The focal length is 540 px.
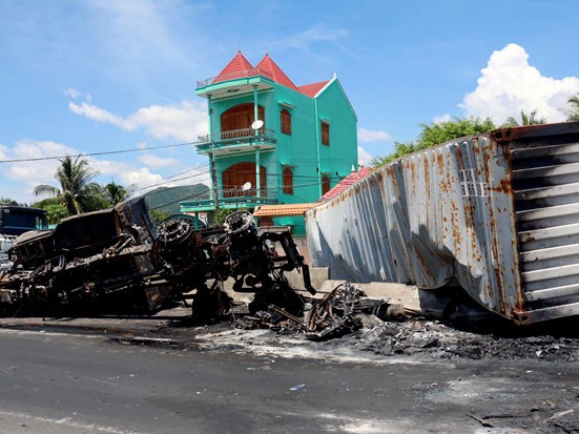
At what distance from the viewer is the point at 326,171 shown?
36.6 m

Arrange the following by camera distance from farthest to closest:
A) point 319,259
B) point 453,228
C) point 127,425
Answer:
point 319,259, point 453,228, point 127,425

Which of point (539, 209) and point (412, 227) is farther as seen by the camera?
point (412, 227)

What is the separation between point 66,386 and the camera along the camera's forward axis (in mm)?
5676

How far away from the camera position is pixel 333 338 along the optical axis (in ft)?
24.9

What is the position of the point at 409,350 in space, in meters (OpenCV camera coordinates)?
(1.46, 1.63, 6.69)

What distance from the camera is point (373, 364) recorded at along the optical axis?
621 cm

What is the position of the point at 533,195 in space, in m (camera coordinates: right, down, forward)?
(2.73, -0.24, 6.16)

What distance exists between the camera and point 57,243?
37.6 feet

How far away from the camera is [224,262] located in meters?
9.26

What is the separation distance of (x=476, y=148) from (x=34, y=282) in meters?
8.97

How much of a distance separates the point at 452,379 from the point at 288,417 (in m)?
1.82

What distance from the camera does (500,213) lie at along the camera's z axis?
6176 mm

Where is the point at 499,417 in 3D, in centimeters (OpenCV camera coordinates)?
(158, 151, 413)

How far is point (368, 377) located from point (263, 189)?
25.9 m

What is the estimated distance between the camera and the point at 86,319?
10.8m

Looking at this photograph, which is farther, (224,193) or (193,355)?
(224,193)

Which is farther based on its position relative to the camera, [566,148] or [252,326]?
[252,326]

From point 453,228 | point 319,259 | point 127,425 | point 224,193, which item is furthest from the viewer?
point 224,193

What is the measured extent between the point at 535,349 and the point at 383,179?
375 centimetres

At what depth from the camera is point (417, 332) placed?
7353 mm

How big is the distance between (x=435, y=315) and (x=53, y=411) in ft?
17.6

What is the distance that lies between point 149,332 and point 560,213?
6438 mm
